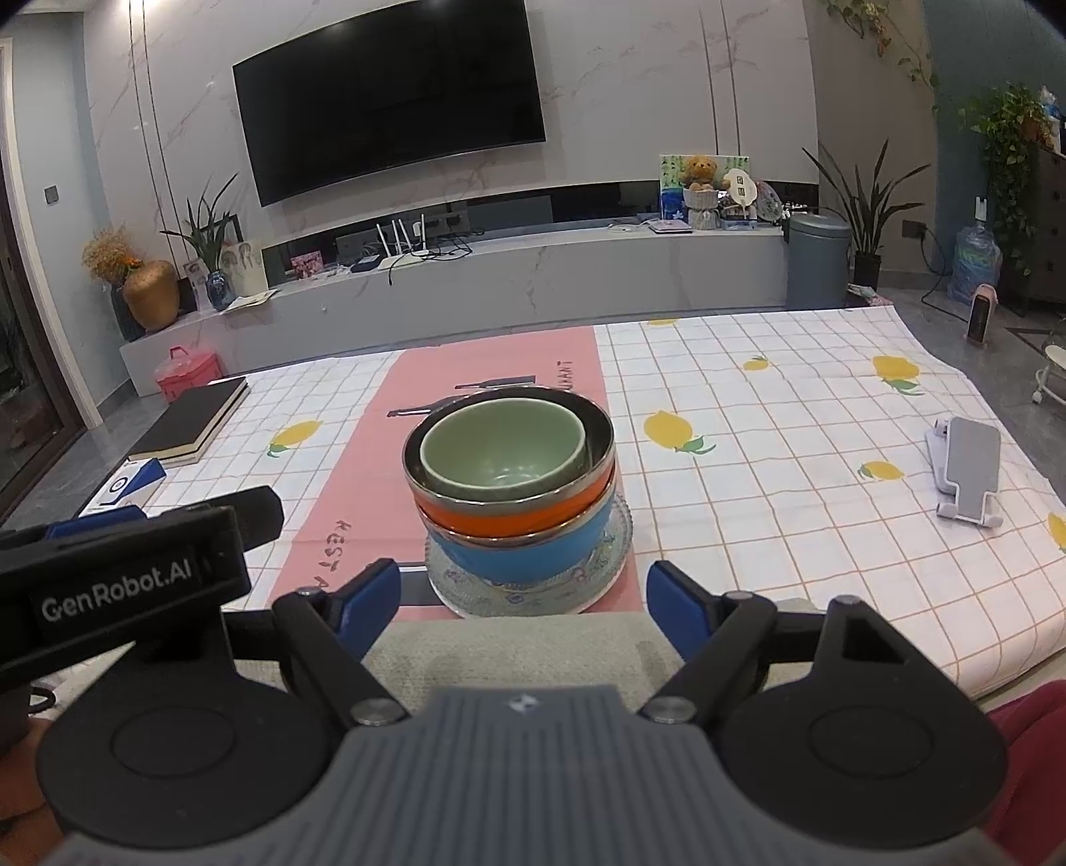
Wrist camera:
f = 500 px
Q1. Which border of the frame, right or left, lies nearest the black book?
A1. left

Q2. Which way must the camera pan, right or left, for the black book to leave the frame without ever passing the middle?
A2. right

